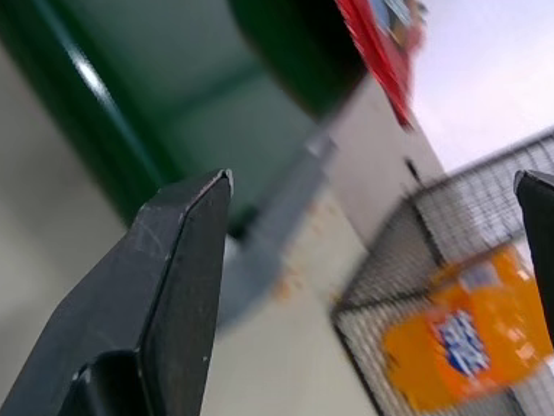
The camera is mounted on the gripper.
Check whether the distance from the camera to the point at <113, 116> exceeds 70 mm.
Yes.
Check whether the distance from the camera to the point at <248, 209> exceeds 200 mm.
No.
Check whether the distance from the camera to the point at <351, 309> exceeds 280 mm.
Yes.
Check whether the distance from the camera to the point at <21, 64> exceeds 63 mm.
Yes.
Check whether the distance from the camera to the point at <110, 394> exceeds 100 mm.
No.
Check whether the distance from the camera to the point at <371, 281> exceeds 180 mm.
Yes.
